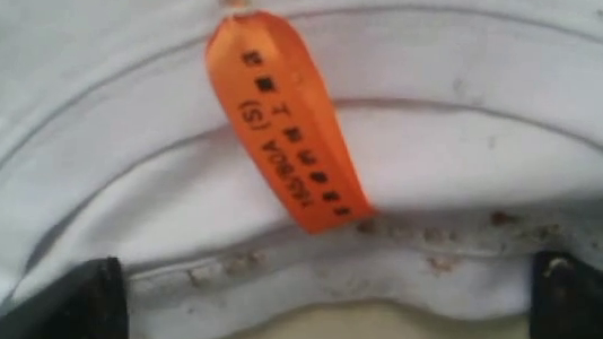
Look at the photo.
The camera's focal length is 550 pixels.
To bring the glossy orange neck tag seen at (283, 120) into the middle of the view after focusing on the collar, should I tell the operator to pan left or right?
1) left
2) right
1
If you reflected this image in a mirror held along its bottom edge, would the reflection show the glossy orange neck tag seen at (283, 120) to the left or right of the collar?
1) left
2) right
1
